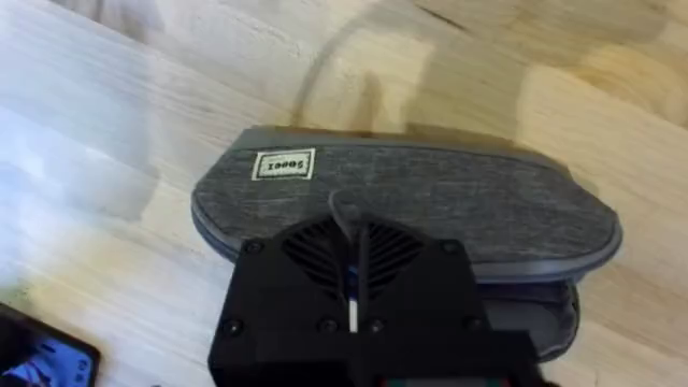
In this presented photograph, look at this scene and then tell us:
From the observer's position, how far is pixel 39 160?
0.310 metres

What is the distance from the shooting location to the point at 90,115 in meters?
0.289

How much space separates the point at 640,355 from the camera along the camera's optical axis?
0.929 feet

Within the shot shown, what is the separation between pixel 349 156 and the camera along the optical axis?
0.751 ft

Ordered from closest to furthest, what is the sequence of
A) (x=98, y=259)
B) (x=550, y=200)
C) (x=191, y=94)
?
(x=550, y=200)
(x=191, y=94)
(x=98, y=259)

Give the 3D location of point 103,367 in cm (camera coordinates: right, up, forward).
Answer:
(-23.7, -17.4, 38.0)

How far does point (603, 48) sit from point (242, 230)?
0.225 m

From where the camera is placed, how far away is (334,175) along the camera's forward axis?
8.73 inches

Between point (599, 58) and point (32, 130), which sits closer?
point (599, 58)

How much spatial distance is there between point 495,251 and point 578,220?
5.0cm

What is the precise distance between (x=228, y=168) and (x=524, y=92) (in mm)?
182

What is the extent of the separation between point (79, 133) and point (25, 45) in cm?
6.8

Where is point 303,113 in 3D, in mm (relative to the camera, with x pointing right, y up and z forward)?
(-30, 50, 264)

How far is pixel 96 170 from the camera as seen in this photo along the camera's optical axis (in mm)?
305

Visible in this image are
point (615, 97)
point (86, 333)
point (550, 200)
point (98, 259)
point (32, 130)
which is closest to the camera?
point (550, 200)

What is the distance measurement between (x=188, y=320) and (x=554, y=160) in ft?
1.032

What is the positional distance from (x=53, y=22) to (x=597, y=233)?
363 millimetres

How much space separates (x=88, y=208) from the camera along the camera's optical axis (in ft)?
1.045

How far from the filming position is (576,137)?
0.241 metres

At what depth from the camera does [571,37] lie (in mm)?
223

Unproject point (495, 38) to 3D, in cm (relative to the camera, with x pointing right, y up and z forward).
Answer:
(8.5, 8.8, 23.0)

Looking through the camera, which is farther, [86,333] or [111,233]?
[86,333]

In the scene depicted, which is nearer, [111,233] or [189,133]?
[189,133]
